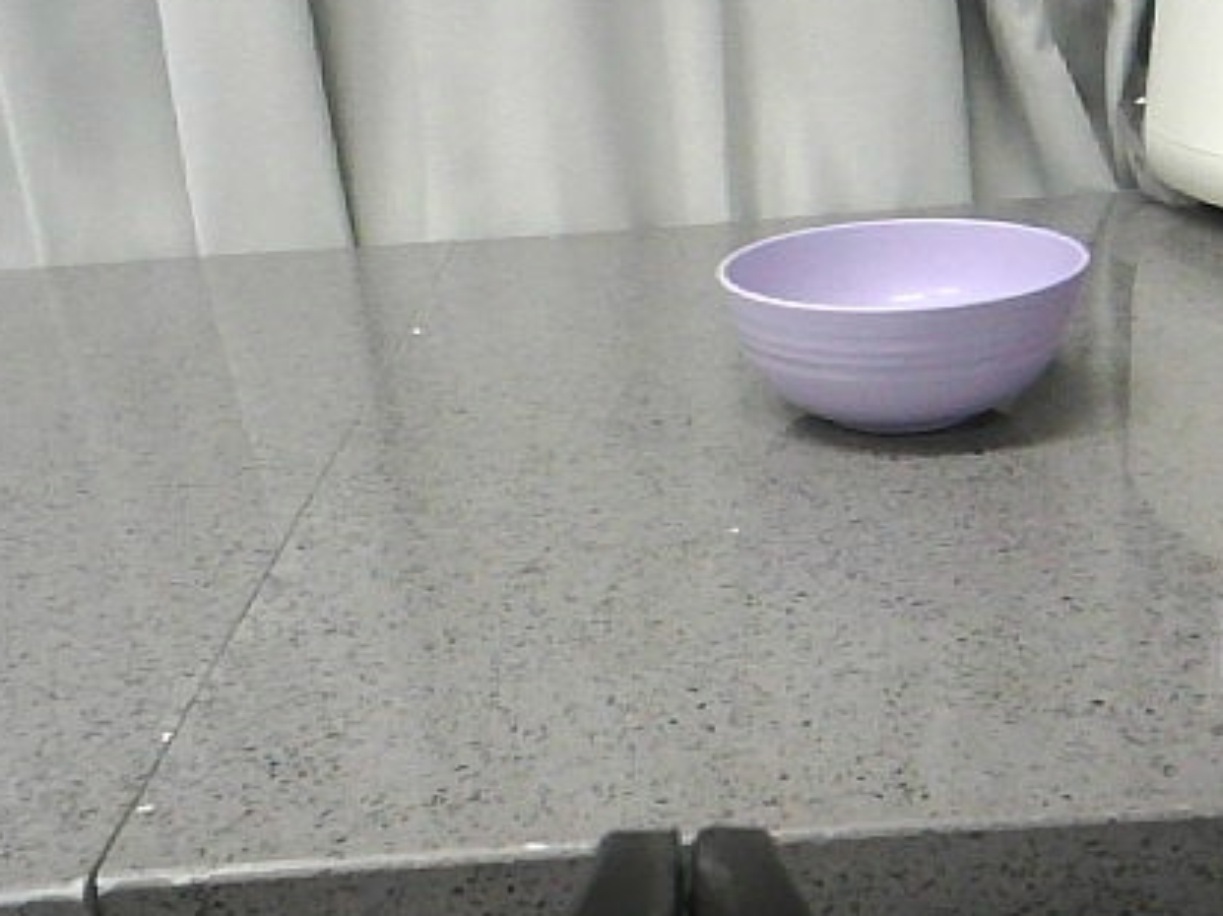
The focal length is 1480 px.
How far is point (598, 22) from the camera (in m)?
0.875
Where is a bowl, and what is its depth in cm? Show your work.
Pixel: (884, 323)
Edges: (737, 326), (1064, 326)
Span in the image = 1064 - 737 = 327 px
Actual span ≈ 11.3 cm
Depth = focal length · actual span / span in the image = 1480 · 11.3 / 327 = 51.1 cm
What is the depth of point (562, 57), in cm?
88.2
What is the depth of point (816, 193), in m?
0.921
